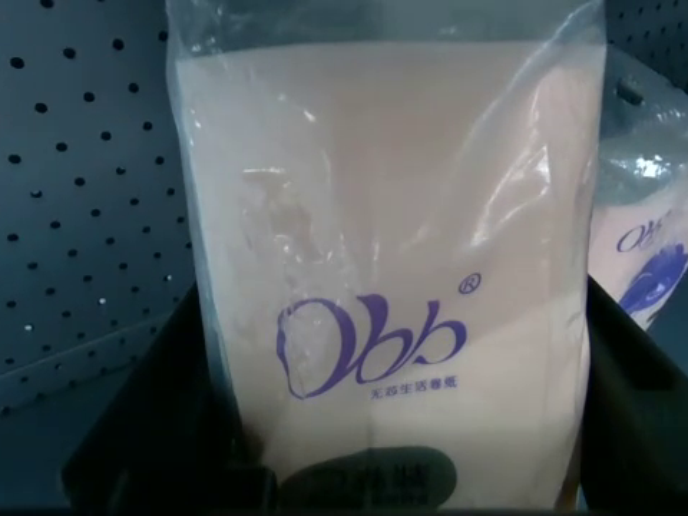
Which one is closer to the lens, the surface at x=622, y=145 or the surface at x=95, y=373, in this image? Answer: the surface at x=622, y=145
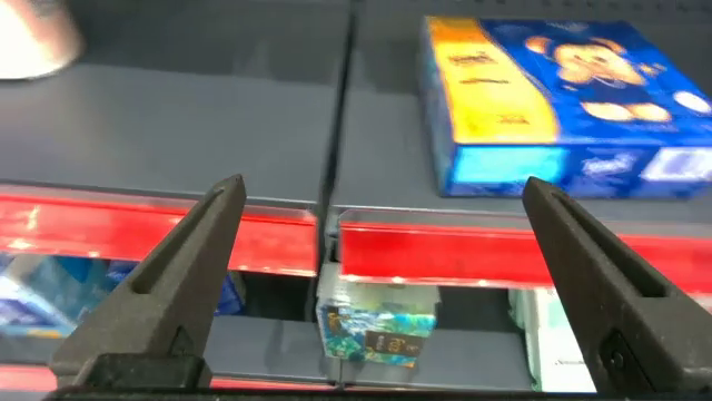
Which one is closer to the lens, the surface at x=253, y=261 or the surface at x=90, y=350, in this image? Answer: the surface at x=90, y=350
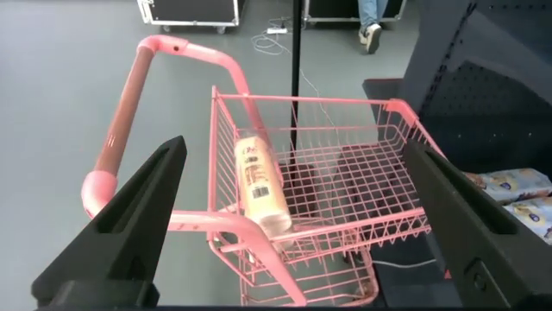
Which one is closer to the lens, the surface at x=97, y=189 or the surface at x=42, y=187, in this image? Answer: the surface at x=97, y=189
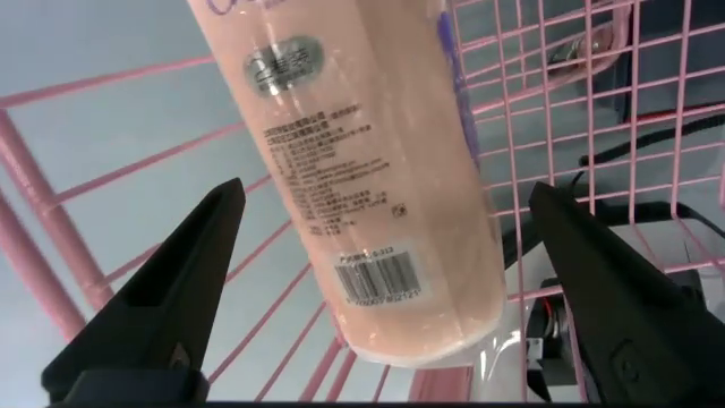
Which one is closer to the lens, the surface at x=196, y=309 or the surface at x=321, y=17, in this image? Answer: the surface at x=196, y=309
